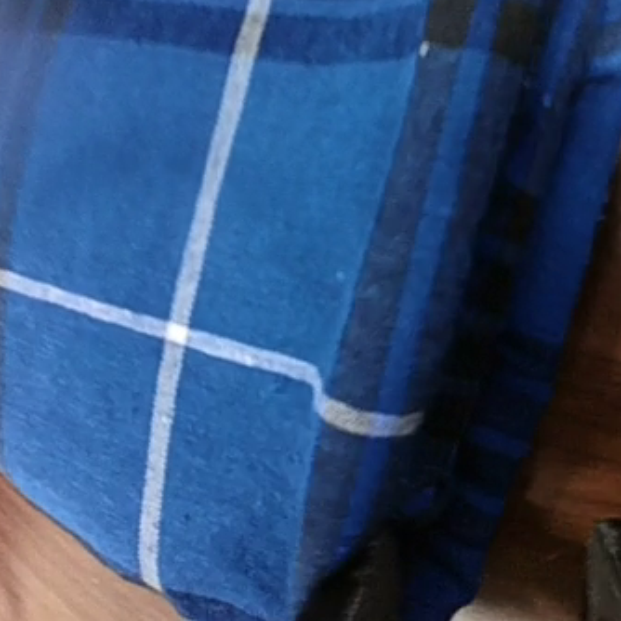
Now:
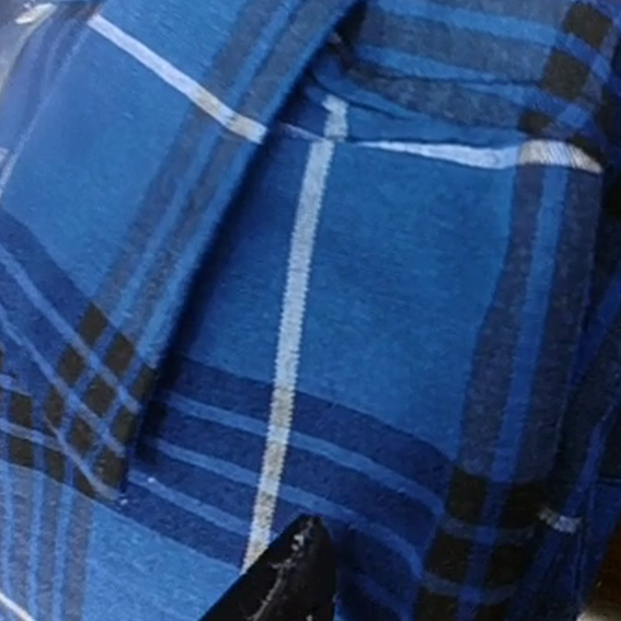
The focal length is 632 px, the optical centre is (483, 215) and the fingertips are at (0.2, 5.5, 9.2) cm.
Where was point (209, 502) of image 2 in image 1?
out of view
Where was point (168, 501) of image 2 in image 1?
[152, 1]
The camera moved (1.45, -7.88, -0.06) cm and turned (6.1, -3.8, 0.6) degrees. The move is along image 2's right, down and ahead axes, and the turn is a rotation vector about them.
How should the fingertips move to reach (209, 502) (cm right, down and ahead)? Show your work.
In image 1: out of view, so can't triangulate
Depth ≈ 9.3 cm
Right of the camera ≈ -4.7 cm
Down from the camera ≈ 4.9 cm
From the fingertips = (right, down, depth) − fingertips = (-4.7, 4.9, 9.3) − (0.2, 5.5, 9.2) = (-4.9, -0.6, 0.1) cm
Between the fingers? maybe
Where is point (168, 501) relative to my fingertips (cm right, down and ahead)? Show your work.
In image 1: (152, 1)
Lens distortion: too large to triangulate
Depth ≈ 9.4 cm
Right of the camera ≈ -5.6 cm
Down from the camera ≈ 5.0 cm
From the fingertips = (right, down, depth) − fingertips = (-5.6, 5.0, 9.4) − (0.2, 5.5, 9.2) = (-5.8, -0.5, 0.2) cm
Between the fingers? no
